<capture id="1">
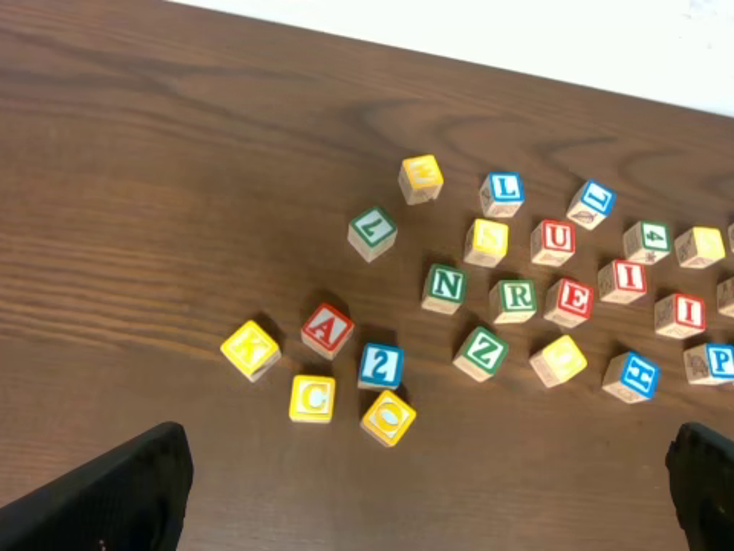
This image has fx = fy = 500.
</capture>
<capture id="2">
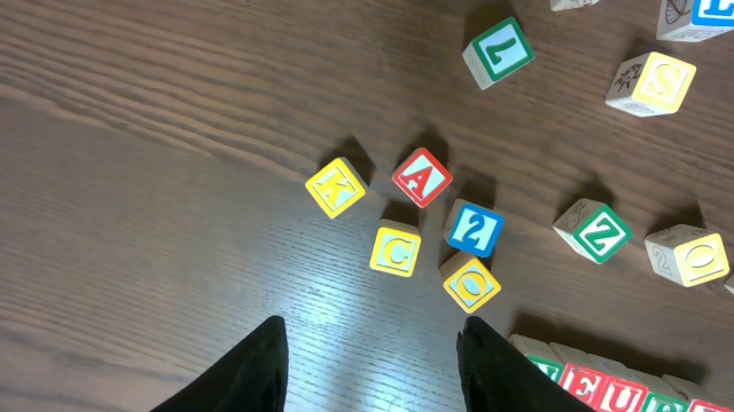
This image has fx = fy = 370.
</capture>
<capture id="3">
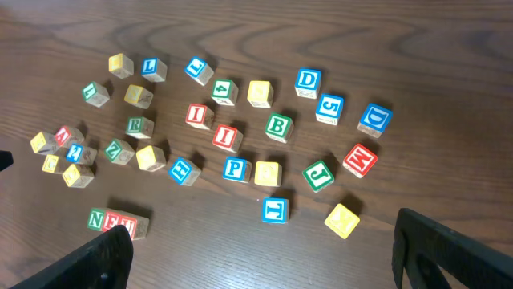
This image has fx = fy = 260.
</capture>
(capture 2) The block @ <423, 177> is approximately 3.1 centimeters in width.
